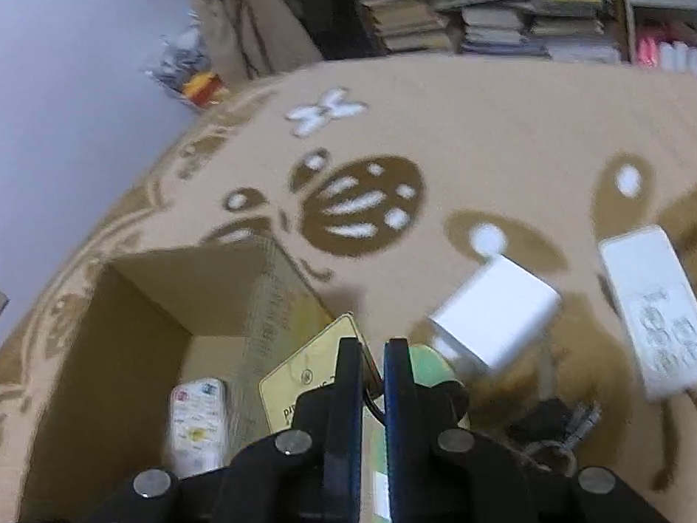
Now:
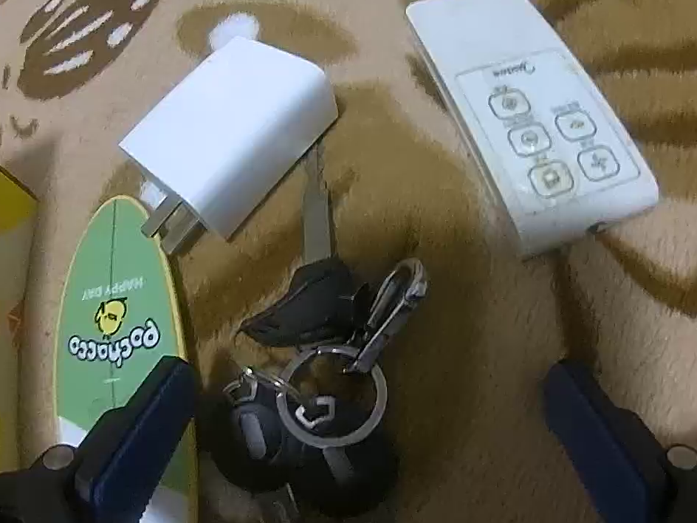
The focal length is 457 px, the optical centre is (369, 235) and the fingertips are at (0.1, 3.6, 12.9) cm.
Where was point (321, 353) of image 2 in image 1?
[544, 444]
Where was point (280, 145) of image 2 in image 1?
[534, 334]
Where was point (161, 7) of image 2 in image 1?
[427, 203]
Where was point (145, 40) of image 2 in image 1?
[421, 230]
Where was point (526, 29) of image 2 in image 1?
[666, 268]
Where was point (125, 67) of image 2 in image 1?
[409, 250]
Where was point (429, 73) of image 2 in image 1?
[609, 289]
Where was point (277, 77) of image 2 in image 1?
[532, 294]
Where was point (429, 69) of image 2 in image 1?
[610, 287]
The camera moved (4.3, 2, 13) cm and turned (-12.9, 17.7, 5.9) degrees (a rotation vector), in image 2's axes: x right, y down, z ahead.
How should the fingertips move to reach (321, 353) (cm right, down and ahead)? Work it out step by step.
Match in image 1: (544, 444)
Lens distortion: too large to triangulate
Depth by eye ≈ 12.2 cm
Right of the camera ≈ -1.3 cm
Down from the camera ≈ 3.3 cm
From the fingertips = (right, down, depth) - fingertips = (-1.3, 3.3, 12.2) - (0.1, 3.6, 12.9) = (-1.4, -0.3, -0.7) cm
Between the fingers? yes
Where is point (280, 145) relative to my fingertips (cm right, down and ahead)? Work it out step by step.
Match in image 1: (534, 334)
Lens distortion: too large to triangulate
Depth by eye ≈ 14.1 cm
Right of the camera = (x - centre x) × depth / focal length = (280 - 369) × 14.1 / 457 = -2.7 cm
Down from the camera = (y - centre y) × depth / focal length = (145 - 235) × 14.1 / 457 = -2.8 cm
From the fingertips = (right, down, depth) - fingertips = (-2.7, -2.8, 14.1) - (0.1, 3.6, 12.9) = (-2.8, -6.4, 1.2) cm
Between the fingers? no
